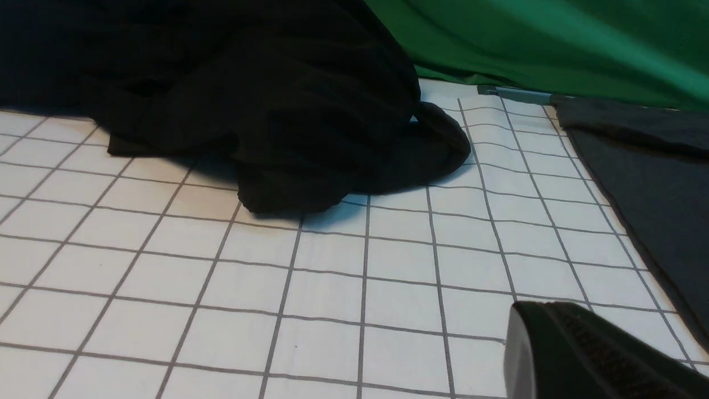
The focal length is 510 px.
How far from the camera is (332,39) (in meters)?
0.415

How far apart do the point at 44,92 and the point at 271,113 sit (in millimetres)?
253

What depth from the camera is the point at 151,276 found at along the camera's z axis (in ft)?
1.016

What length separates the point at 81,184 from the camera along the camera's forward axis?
0.381 metres

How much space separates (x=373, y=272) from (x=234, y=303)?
0.090 meters

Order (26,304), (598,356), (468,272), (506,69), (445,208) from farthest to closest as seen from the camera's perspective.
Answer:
(506,69)
(445,208)
(468,272)
(26,304)
(598,356)

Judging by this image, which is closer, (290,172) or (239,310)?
(239,310)

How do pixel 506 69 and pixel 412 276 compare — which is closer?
pixel 412 276

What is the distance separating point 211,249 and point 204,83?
0.487 feet

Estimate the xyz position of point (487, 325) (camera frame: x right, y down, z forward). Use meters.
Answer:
(0.079, 0.075, 0.303)

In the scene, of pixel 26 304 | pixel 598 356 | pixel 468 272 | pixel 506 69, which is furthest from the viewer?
pixel 506 69

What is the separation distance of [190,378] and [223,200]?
0.154 m

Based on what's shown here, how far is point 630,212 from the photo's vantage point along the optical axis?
0.418 m

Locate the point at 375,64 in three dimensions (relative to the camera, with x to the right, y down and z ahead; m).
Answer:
(0.018, -0.111, 0.421)

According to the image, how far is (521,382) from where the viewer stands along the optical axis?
0.103 metres

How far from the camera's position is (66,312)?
28.2cm

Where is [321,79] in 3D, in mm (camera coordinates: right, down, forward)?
(-24, -88, 375)

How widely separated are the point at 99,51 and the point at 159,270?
0.809 ft

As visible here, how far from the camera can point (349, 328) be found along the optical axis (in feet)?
0.956

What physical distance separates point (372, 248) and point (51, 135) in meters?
0.294

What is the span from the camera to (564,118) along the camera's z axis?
547 millimetres

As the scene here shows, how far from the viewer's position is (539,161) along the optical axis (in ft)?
1.563

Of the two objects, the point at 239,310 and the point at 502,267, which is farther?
the point at 502,267
